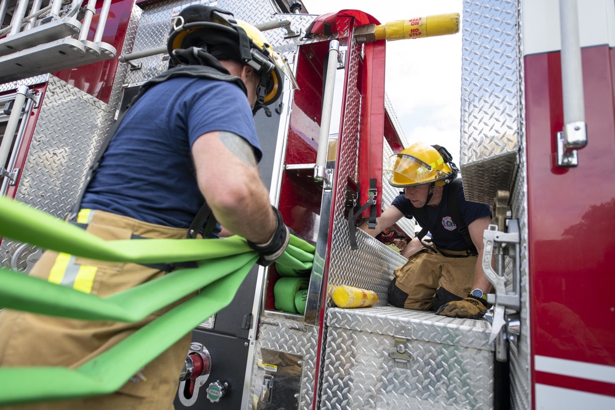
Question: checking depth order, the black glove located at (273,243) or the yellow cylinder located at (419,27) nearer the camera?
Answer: Going with the black glove.

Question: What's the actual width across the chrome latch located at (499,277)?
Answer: 0.09 meters wide.

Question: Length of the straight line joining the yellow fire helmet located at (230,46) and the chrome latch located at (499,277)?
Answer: About 0.92 meters.

